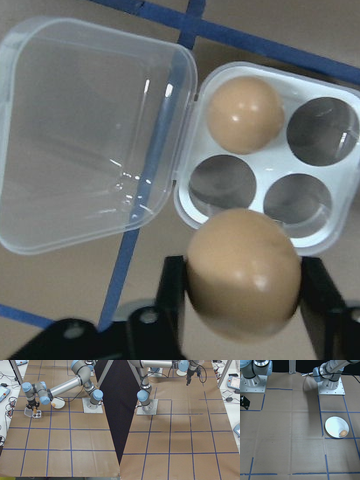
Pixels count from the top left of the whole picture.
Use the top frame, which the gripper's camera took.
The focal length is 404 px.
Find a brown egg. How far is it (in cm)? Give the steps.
Position in the image: (245, 274)
Opposite edges: (243, 209), (243, 342)
Apparent span = 342 - 209 = 133 px
True span ~ 4.7 cm
Depth = focal length * true span / apparent span = 404 * 4.7 / 133 = 14.3 cm
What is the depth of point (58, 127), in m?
0.257
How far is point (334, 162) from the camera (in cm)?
24.3
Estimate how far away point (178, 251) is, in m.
0.288
